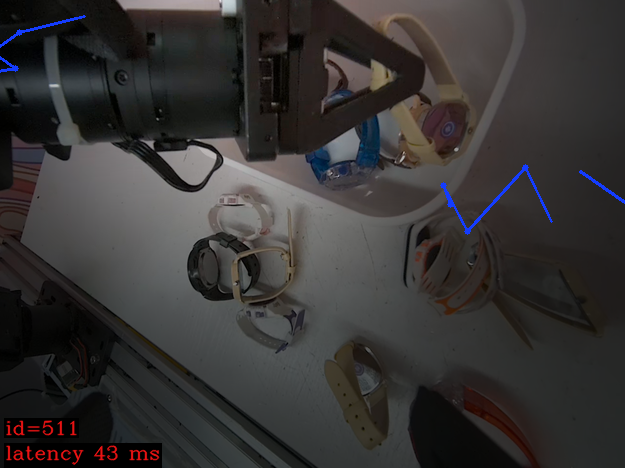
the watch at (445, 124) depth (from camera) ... 8.1 in
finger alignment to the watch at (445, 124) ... right by 4.3 in; up by 1.9 in
